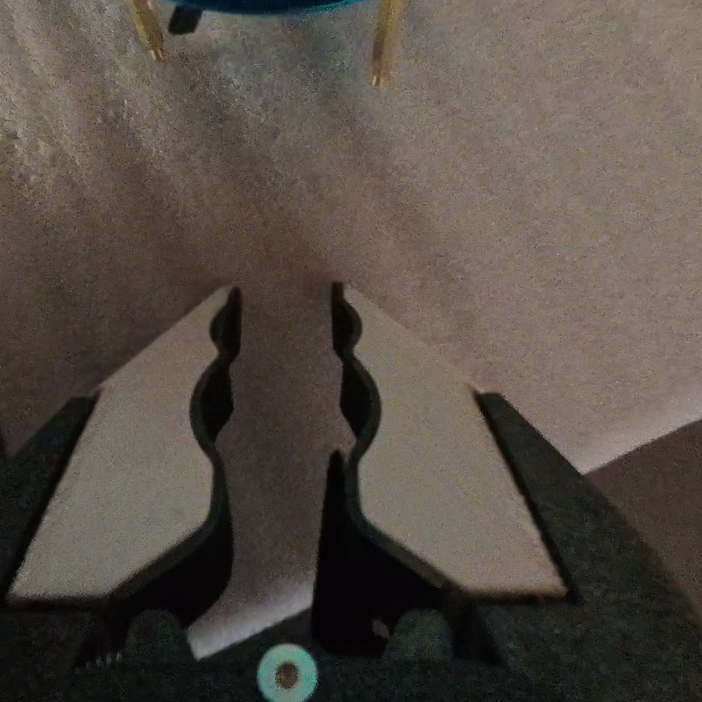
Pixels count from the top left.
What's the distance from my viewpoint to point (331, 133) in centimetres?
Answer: 16.4 cm.
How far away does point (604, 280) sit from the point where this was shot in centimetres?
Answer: 16.5 cm.
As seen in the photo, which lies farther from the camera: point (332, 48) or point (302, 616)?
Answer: Point (332, 48).
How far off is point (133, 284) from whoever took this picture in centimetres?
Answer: 15.2 cm.
